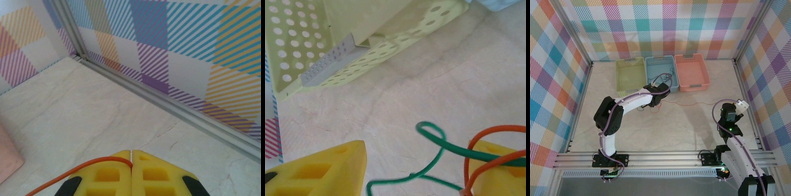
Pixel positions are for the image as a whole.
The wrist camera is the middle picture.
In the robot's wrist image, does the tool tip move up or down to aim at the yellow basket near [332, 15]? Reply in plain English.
Move up in the image.

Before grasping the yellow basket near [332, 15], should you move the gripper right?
no

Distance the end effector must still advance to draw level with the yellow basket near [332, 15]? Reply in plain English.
0.217m from the fingertips.

